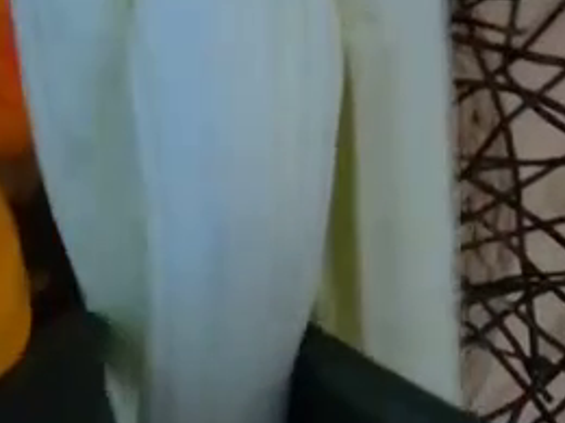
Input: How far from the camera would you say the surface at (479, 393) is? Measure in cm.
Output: Roughly 38.4 cm.
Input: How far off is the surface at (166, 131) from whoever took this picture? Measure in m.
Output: 0.087 m, roughly.
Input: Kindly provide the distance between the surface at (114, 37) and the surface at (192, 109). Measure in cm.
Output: 1.5 cm
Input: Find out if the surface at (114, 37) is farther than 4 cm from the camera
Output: Yes
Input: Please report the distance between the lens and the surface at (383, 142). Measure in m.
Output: Maybe 0.109 m.
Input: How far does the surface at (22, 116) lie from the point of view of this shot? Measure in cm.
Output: Roughly 19.6 cm.
